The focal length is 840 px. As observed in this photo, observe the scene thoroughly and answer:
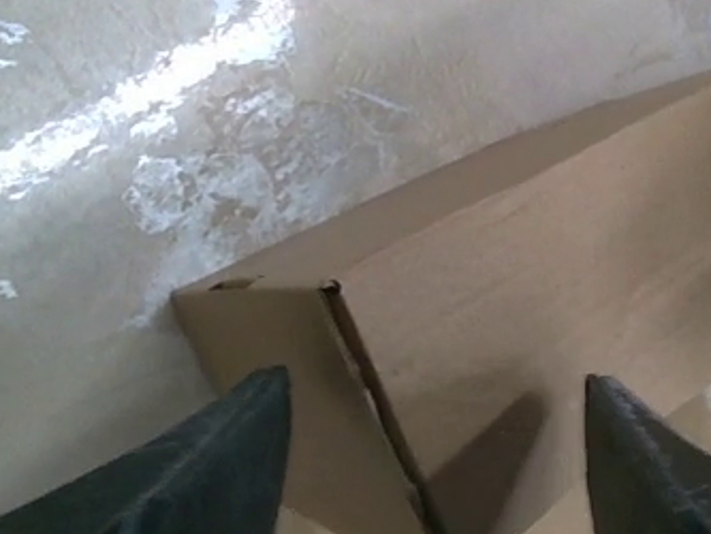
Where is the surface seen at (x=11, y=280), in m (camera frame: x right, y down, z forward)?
(-0.080, 0.003, 0.210)

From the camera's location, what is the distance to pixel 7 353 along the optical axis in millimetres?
209

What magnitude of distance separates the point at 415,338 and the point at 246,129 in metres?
0.114

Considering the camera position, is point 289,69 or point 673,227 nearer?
point 673,227

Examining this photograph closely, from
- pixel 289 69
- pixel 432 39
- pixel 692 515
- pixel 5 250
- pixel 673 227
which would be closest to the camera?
pixel 692 515

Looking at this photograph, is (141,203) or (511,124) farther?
(511,124)

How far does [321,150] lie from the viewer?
244mm

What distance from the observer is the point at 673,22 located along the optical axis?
0.308 meters

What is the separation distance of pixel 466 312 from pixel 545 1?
0.575ft

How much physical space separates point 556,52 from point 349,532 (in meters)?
0.182

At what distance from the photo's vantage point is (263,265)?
0.631 feet

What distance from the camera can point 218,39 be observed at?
0.233 metres

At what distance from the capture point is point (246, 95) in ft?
0.774

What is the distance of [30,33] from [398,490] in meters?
0.146

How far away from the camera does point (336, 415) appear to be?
15.5 centimetres

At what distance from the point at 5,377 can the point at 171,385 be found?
38mm

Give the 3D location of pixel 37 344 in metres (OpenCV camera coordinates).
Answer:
(-0.075, 0.018, 0.212)

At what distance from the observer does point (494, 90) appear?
27.1 centimetres

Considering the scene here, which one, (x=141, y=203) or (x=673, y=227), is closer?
(x=673, y=227)

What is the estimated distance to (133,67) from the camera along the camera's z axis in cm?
22.3

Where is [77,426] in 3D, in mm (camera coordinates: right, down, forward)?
(-67, 39, 215)

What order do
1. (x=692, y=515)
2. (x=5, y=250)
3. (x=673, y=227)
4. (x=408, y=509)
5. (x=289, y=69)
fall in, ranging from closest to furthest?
(x=692, y=515)
(x=408, y=509)
(x=673, y=227)
(x=5, y=250)
(x=289, y=69)

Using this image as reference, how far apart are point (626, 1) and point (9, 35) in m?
0.207
